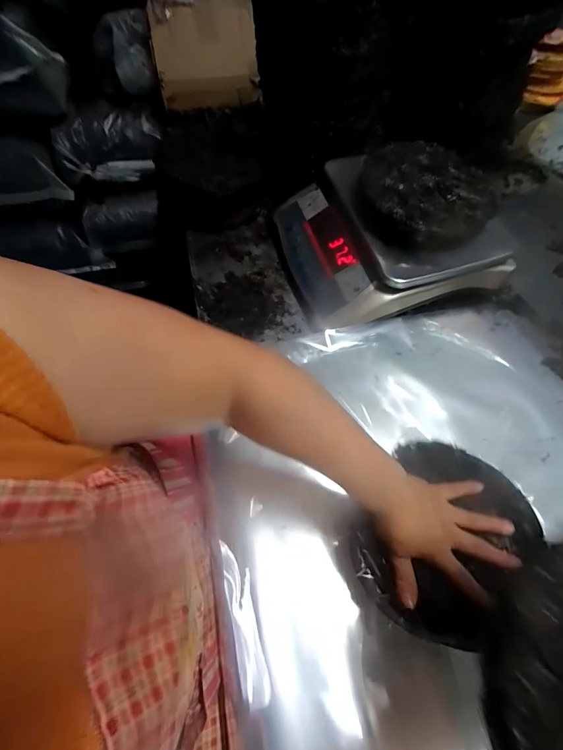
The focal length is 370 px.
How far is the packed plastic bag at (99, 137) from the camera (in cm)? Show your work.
Edges: (51, 138), (161, 138)
True size ≈ 29.8 cm
Size in pixels = 161 − 51 = 110 px
Distance = focal length × true size ÷ size in pixels = 370 × 29.8 ÷ 110 = 100.2 cm
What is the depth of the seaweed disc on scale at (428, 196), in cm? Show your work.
Edges: (357, 194), (499, 194)
True size ≈ 21.5 cm
Size in pixels = 499 − 357 = 142 px
Distance = focal length × true size ÷ size in pixels = 370 × 21.5 ÷ 142 = 56.0 cm
